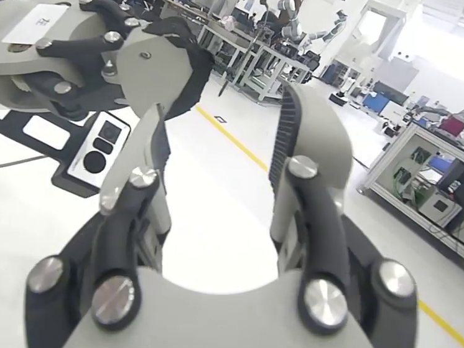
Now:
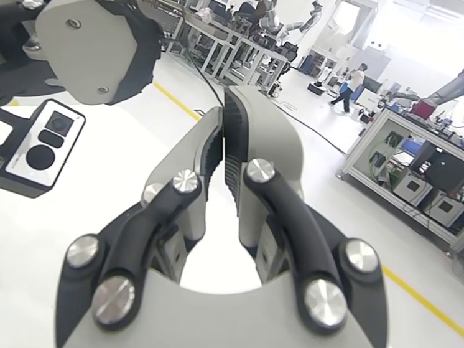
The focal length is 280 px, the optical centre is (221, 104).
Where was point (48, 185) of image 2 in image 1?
[99, 187]
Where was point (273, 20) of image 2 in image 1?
[296, 29]
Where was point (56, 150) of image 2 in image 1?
[107, 156]
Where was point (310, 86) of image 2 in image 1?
[331, 96]
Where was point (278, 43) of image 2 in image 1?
[301, 52]
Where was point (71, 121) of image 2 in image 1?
[119, 130]
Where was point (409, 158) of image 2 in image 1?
[437, 176]
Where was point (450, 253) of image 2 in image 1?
out of view
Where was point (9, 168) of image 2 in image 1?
[69, 170]
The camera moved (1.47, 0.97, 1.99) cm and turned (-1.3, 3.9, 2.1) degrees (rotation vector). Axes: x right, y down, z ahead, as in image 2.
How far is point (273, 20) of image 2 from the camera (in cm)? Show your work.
Match in image 1: (296, 29)
Lens distortion: small
Corrected for the turn = (296, 29) rotated by (1.3, -3.9, -2.1) degrees = (273, 21)
Shift in y = 21 - 20 = 1 px, too small to triangulate
Depth by eye ≈ 411.5 cm
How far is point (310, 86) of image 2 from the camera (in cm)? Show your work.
Match in image 1: (331, 96)
Lens distortion: small
Corrected for the turn = (331, 96) rotated by (1.3, -3.9, -2.1) degrees = (309, 86)
Shift in x = 309 - 310 = -1 px, too small to triangulate
Depth by eye ≈ 653.9 cm
